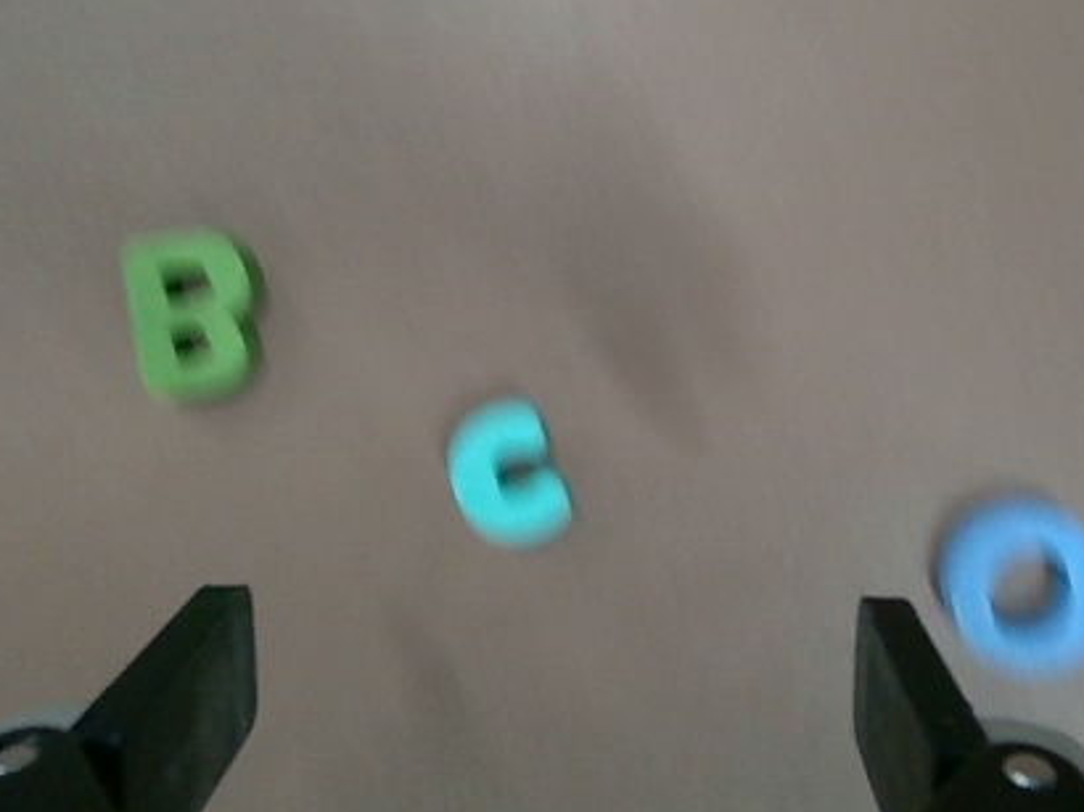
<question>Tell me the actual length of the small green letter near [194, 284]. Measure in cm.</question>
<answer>3.4 cm</answer>
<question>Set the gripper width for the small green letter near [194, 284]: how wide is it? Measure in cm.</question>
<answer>2.4 cm</answer>
